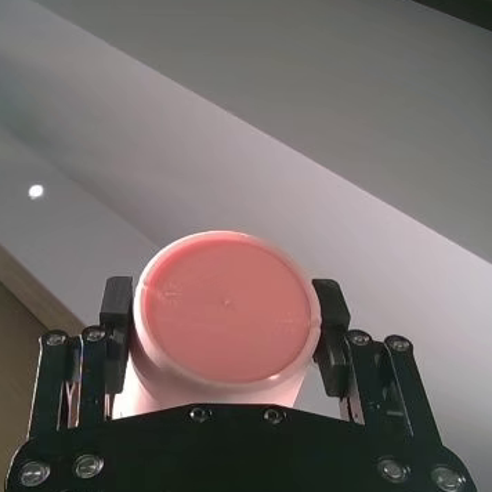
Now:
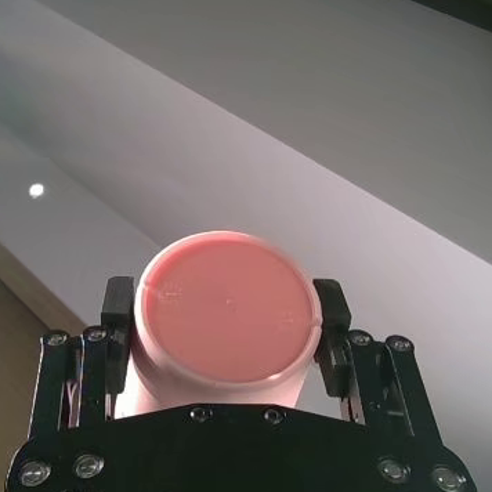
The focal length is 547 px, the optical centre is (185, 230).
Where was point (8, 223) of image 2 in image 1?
[7, 224]
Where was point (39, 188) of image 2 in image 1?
[38, 189]
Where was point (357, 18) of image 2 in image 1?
[355, 18]
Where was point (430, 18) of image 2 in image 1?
[428, 18]
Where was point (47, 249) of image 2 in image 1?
[46, 250]
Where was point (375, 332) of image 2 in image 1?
[374, 332]
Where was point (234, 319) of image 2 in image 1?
[230, 312]
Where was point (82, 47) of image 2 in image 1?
[80, 47]
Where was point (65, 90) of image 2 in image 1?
[64, 91]
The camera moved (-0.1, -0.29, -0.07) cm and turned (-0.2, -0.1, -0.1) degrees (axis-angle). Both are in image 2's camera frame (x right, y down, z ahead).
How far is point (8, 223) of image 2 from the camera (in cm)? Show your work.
Same point in image 1: (7, 224)
Lens distortion: small
Without the rotation = (7, 224) rotated by (0.2, 0.1, 0.1) degrees = (8, 222)
Shift in y = 222 − 223 = -1 px, too small to triangulate
Depth ≈ 130.7 cm
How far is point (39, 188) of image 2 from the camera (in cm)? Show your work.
Same point in image 1: (38, 189)
Lens distortion: small
Without the rotation = (38, 189) rotated by (0.2, 0.1, 0.1) degrees = (39, 187)
Shift in y = 187 − 188 = -1 px, too small to triangulate
Depth ≈ 135.5 cm
